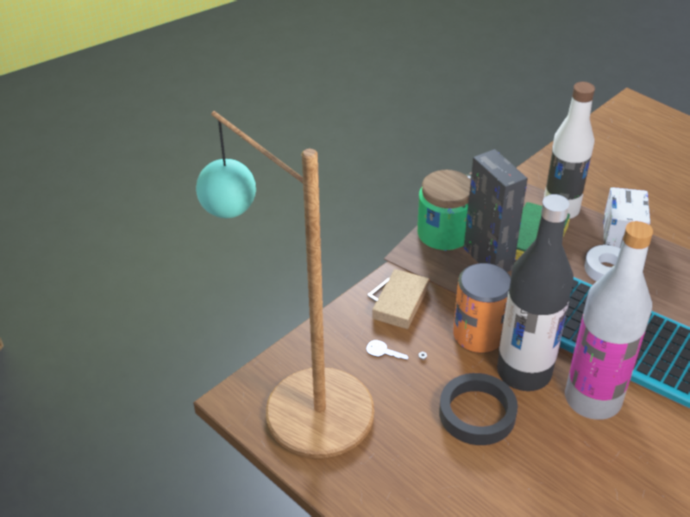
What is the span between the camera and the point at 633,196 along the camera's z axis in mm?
1481

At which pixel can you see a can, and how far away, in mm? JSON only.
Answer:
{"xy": [480, 307], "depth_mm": 1276}

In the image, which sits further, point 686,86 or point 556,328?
point 686,86

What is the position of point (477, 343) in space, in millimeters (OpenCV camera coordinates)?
(183, 118, 1325)

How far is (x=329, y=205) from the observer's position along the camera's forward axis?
274.6cm

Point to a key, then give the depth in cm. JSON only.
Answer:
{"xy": [381, 350], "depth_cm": 134.4}

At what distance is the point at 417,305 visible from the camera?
139.3cm

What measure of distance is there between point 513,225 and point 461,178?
0.123 m

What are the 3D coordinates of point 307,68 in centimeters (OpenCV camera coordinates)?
(-12.8, -65.1, 327.3)

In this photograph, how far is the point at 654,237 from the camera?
1512mm

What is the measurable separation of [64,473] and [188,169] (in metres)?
1.084

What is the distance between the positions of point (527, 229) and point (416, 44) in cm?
202.7

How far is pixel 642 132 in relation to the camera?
171.9 centimetres

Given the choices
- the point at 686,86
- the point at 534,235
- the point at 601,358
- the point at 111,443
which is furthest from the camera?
the point at 686,86

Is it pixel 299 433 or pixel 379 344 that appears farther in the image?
pixel 379 344

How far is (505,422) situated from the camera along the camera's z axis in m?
1.226

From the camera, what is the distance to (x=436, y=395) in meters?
1.289

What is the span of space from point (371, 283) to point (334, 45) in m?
2.096

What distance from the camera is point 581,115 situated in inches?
56.03
